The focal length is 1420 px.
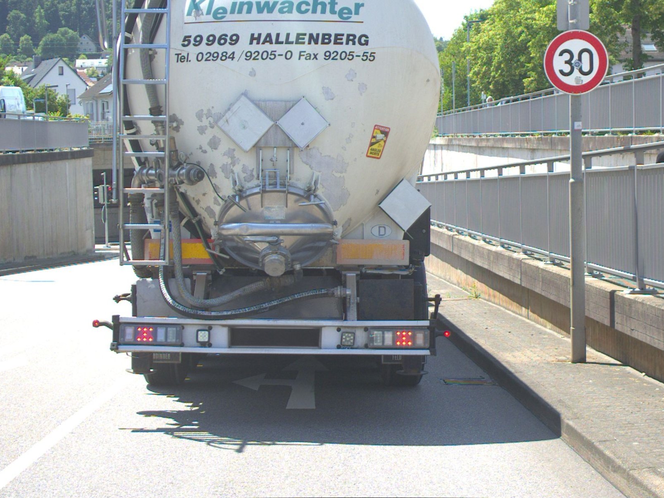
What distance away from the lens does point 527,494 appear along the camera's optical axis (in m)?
7.95

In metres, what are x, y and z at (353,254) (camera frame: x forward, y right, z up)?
(10.71, 0.16, -0.04)

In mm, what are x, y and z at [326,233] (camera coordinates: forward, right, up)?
(9828, -37, 107)

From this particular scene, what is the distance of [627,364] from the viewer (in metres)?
13.3

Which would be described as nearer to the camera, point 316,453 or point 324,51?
point 316,453

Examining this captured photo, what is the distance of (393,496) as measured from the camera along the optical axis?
7866mm

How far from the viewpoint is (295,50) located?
10.1m

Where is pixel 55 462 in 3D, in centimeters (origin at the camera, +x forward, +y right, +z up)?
(895, -173, -133)

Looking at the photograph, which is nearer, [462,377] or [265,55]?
[265,55]

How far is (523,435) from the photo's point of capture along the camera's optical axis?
10.1 m

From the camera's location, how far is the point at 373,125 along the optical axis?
10.3 meters

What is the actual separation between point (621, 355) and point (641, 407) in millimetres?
3104

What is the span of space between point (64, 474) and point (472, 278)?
66.0 ft

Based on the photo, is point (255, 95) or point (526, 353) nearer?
point (255, 95)

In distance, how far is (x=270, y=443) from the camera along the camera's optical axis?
974 cm

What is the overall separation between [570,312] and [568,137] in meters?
21.6

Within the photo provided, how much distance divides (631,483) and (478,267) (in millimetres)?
19378

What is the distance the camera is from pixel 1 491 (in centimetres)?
798

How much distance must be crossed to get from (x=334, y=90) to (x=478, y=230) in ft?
56.9

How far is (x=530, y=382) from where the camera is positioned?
12480 millimetres

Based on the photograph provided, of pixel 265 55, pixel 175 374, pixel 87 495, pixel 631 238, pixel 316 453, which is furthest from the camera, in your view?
pixel 631 238

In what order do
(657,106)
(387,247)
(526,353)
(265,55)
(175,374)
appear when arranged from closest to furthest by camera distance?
(265,55) → (387,247) → (175,374) → (526,353) → (657,106)

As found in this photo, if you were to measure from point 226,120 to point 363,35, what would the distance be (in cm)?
115
